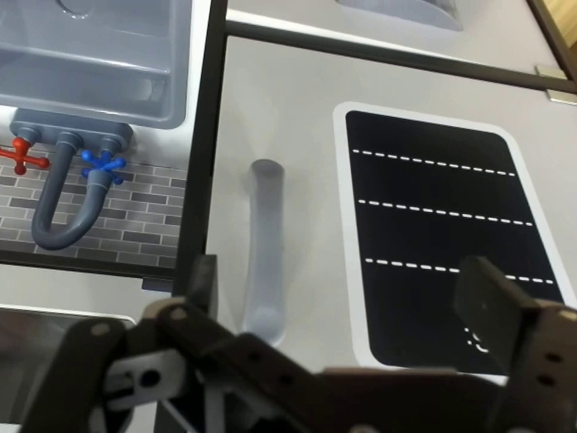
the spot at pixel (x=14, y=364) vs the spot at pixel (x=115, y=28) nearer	the spot at pixel (x=14, y=364)
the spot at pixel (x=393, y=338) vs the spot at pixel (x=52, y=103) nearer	the spot at pixel (x=393, y=338)
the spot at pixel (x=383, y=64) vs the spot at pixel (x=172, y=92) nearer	the spot at pixel (x=383, y=64)
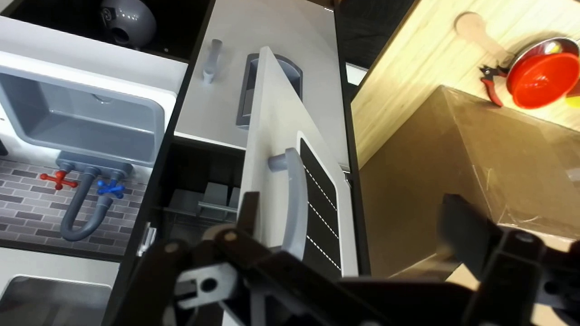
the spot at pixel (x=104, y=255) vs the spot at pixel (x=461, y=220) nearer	the spot at pixel (x=461, y=220)
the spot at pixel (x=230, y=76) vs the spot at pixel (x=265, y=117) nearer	the spot at pixel (x=265, y=117)
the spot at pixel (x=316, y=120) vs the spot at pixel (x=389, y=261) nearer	the spot at pixel (x=316, y=120)
